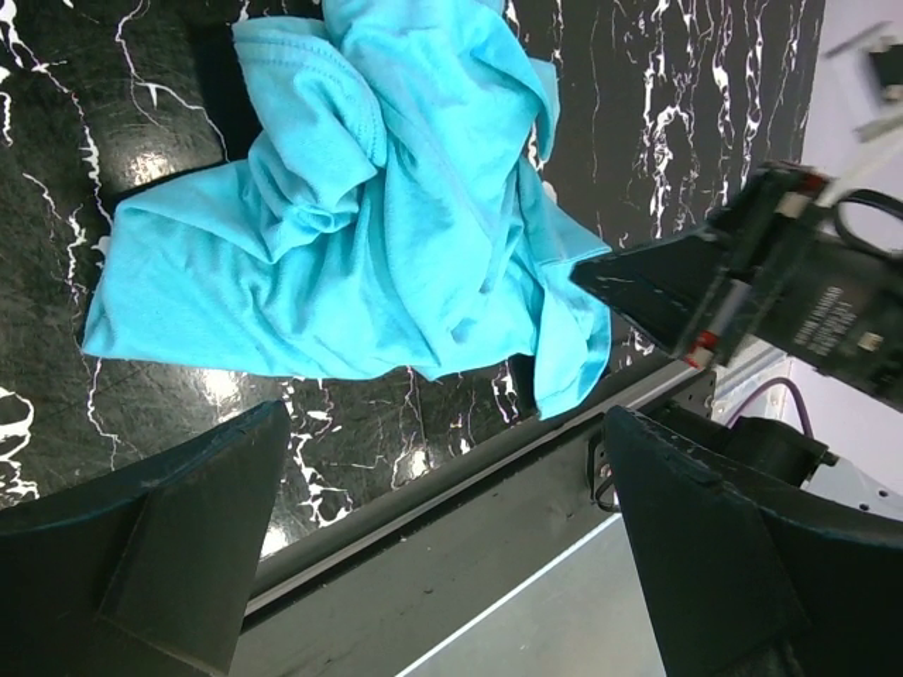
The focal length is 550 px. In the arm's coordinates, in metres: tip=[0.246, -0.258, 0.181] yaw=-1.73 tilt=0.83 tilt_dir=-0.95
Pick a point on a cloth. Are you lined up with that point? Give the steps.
Cloth: at (387, 233)
Where the gripper would land, going straight down: (262, 307)
Gap right in the image: about 0.052 m
Gap up in the image: about 0.034 m
Image right, in the arm's axes = (cos(yaw), sin(yaw)) = (cos(-1.73), sin(-1.73)) = (-0.159, -0.987)
Image up, in the arm's axes = (-sin(yaw), cos(yaw)) = (0.987, -0.159)
Move = gap right * image right + gap up * image up = 0.052 * (-0.159, -0.987) + 0.034 * (0.987, -0.159) = (0.025, -0.057) m
New position = tip + move = (0.246, -0.258) + (0.025, -0.057) = (0.271, -0.315) m
Length of the move = sqrt(0.025^2 + (-0.057)^2) = 0.062 m
Lined up (within 0.02 m)? 0.062 >= 0.02, so no
